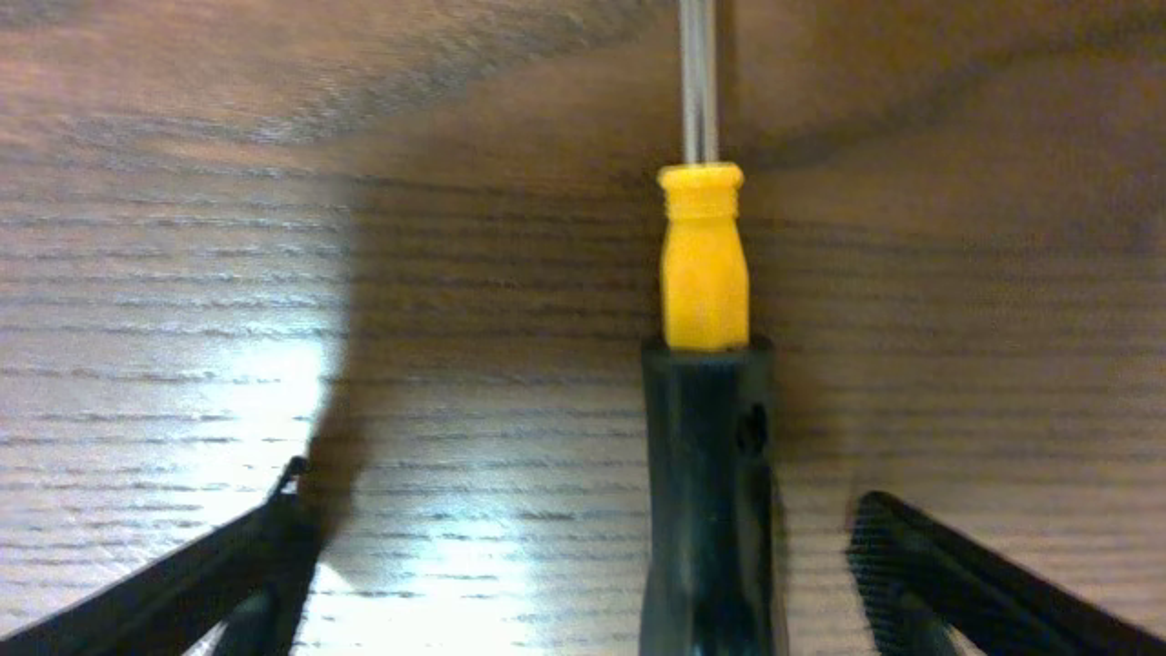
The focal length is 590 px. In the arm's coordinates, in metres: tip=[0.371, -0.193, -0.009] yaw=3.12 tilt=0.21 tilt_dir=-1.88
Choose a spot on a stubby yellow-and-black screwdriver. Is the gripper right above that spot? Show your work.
Stubby yellow-and-black screwdriver: pixel (705, 618)
Spot straight below the gripper: (575, 533)
Offset right in the image ≈ 0.016 m
Offset up in the image ≈ -0.002 m
Image right, in the arm's axes = (cos(yaw), sin(yaw)) = (cos(3.12), sin(3.12)) = (-1.000, 0.022)
Image up, in the arm's axes = (-sin(yaw), cos(yaw)) = (-0.022, -1.000)
Move = offset right * image right + offset up * image up = 0.016 * (-1.000, 0.022) + (-0.002) * (-0.022, -1.000) = (-0.016, 0.002) m
New position = tip + move = (0.371, -0.193) + (-0.016, 0.002) = (0.355, -0.191) m
Distance to move = sqrt((-0.016)^2 + 0.002^2) = 0.016 m
Lined up (within 0.02 m)? 0.016 < 0.02, so yes
